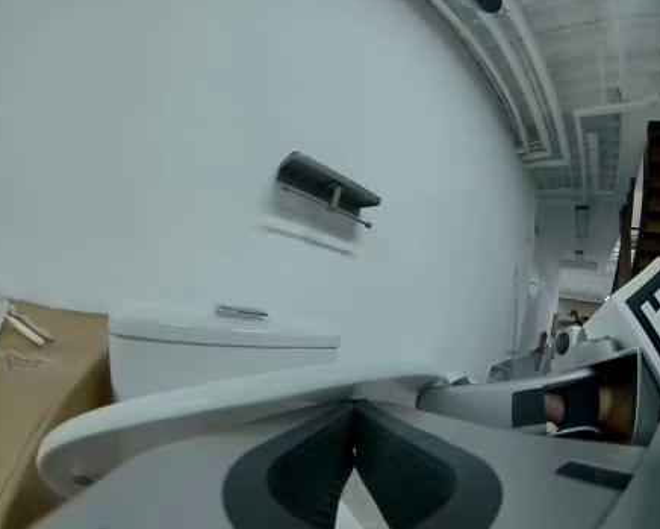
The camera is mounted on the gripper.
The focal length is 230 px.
Looking through the camera, the spot at <376, 291> is about 77.5 cm away.
The spot at <506, 420> has a depth from the camera of 8.3 cm.
Behind the spot at <376, 358>, at a greater camera distance, sits the spot at <506, 111>, by 77.2 cm.
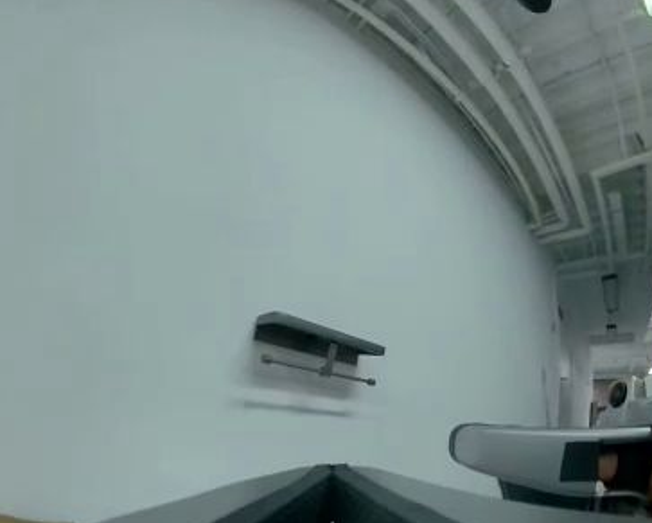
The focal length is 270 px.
Looking through the camera, the spot at <512, 473> is about 9.1 cm away.
The spot at <108, 338> has a depth from the camera of 36.7 cm.
Behind the spot at <237, 139>, at a greater camera distance, sits the spot at <552, 345>, by 126.7 cm.
